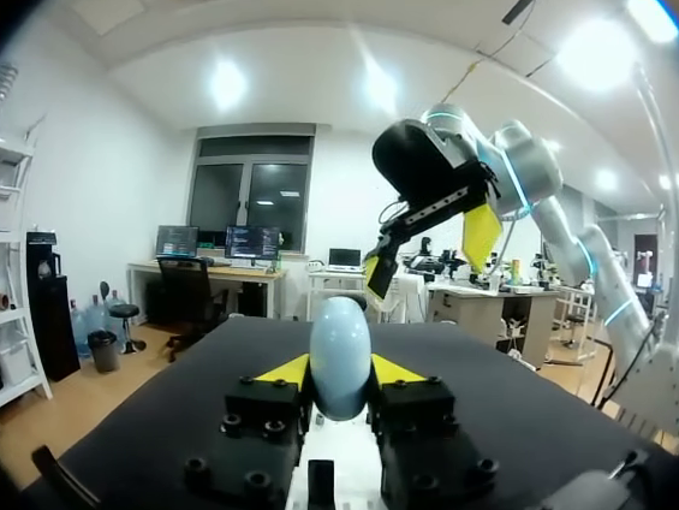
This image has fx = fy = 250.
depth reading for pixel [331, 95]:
7 feet
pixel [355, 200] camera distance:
9 feet
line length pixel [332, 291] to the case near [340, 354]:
7 feet
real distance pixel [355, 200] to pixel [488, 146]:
8 feet
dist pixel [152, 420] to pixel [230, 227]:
8 feet
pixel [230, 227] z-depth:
8 feet
